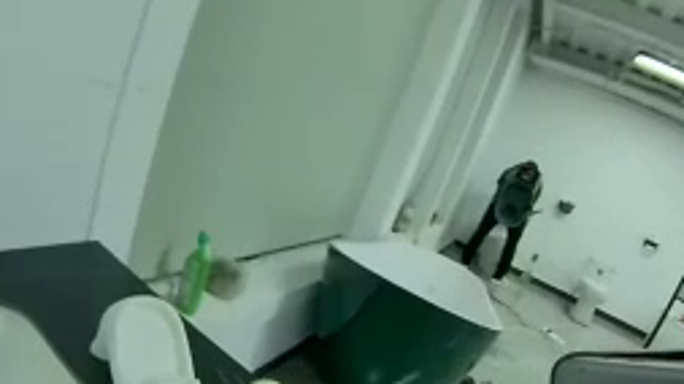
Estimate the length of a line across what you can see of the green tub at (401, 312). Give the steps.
True size ~ 67.8 cm
Edge pixels: (311, 308), (495, 337)
Apparent size = sqrt((495 - 311)**2 + (337 - 308)**2) = 186 px
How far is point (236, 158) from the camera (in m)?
1.158
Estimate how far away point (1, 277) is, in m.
0.451
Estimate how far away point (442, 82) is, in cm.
194.5
